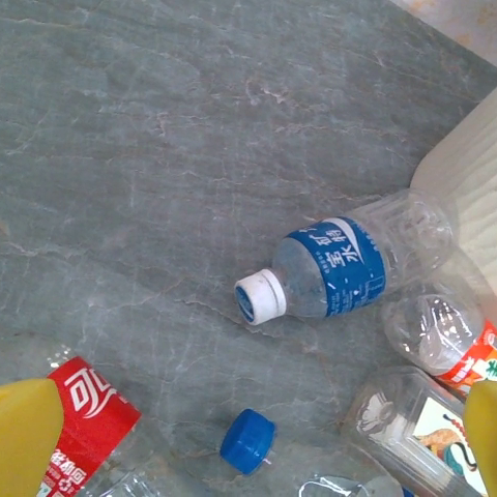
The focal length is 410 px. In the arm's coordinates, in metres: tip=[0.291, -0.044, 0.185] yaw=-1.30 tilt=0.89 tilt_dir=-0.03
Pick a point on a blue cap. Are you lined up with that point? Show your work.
Blue cap: pixel (249, 437)
Spot straight below the gripper: (168, 409)
Gap right in the picture ≈ 0.037 m
Gap up in the picture ≈ -0.015 m
Picture right, in the arm's axes = (cos(yaw), sin(yaw)) = (cos(-1.30), sin(-1.30)) = (0.267, -0.964)
Picture up, in the arm's axes = (-sin(yaw), cos(yaw)) = (0.964, 0.267)
Move = gap right * picture right + gap up * picture up = 0.037 * (0.267, -0.964) + (-0.015) * (0.964, 0.267) = (-0.005, -0.040) m
Target = tip + move = (0.291, -0.044) + (-0.005, -0.040) = (0.286, -0.084) m
Distance to move = sqrt((-0.005)^2 + (-0.040)^2) = 0.040 m
Lined up (within 0.02 m)? 0.040 >= 0.02, so no
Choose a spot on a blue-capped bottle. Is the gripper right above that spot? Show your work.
Blue-capped bottle: pixel (311, 463)
Spot straight below the gripper: (168, 409)
Gap right in the picture ≈ 0.083 m
Gap up in the picture ≈ -0.031 m
Picture right, in the arm's axes = (cos(yaw), sin(yaw)) = (cos(-1.30), sin(-1.30)) = (0.267, -0.964)
Picture up, in the arm's axes = (-sin(yaw), cos(yaw)) = (0.964, 0.267)
Move = gap right * picture right + gap up * picture up = 0.083 * (0.267, -0.964) + (-0.031) * (0.964, 0.267) = (-0.008, -0.088) m
Target = tip + move = (0.291, -0.044) + (-0.008, -0.088) = (0.283, -0.132) m
Distance to move = sqrt((-0.008)^2 + (-0.088)^2) = 0.088 m
Lined up (within 0.02 m)? 0.088 >= 0.02, so no
